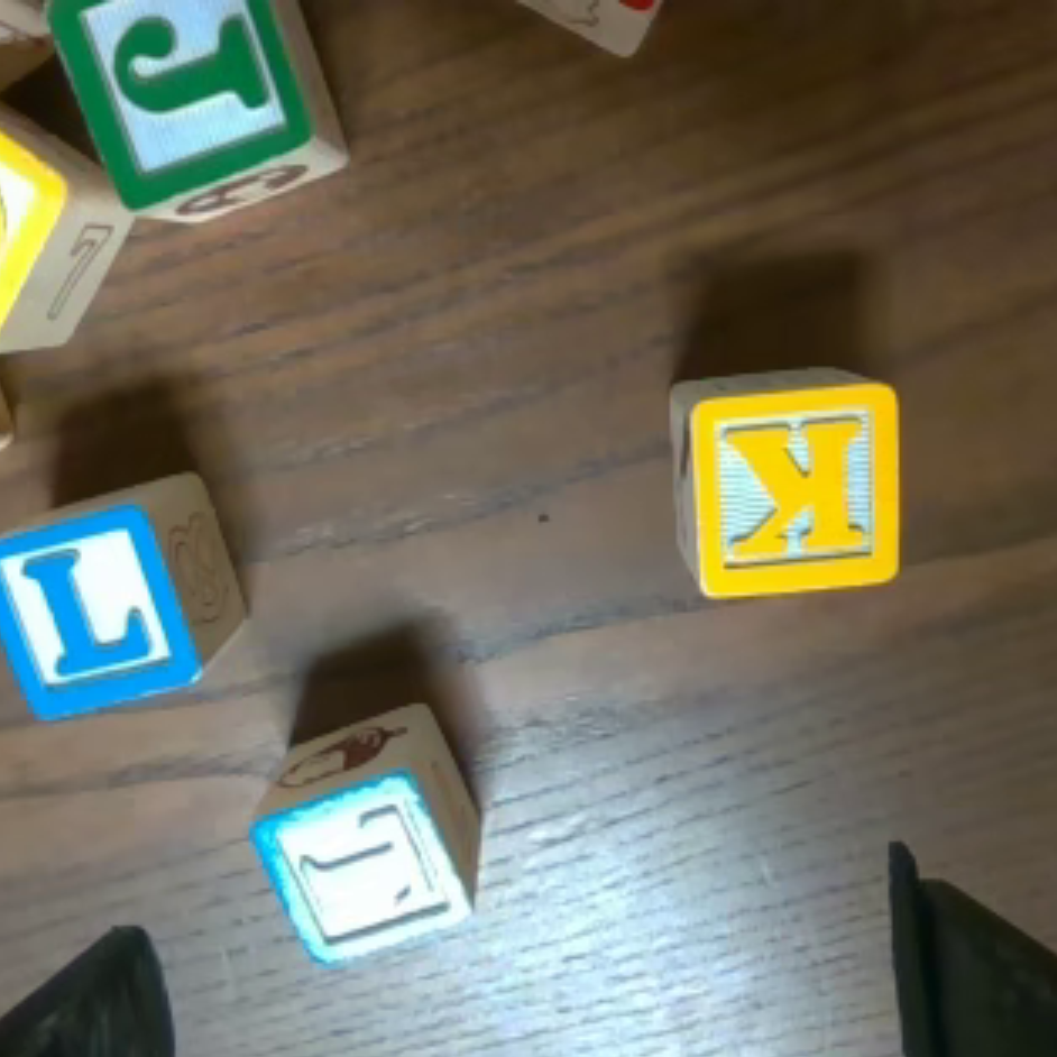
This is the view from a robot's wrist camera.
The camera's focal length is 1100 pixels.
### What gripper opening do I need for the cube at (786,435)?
Close to 3.2 cm.

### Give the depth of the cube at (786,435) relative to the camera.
About 16.0 cm from the camera.

